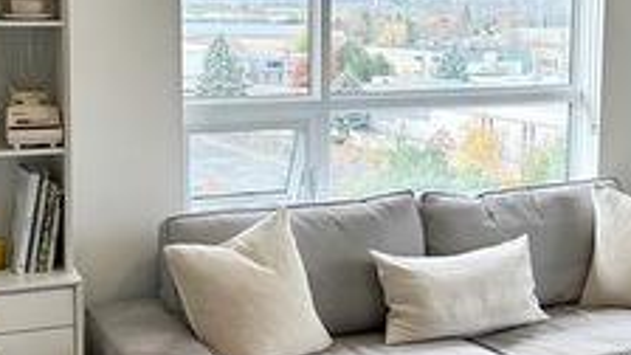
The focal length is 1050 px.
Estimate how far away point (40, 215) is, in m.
3.072
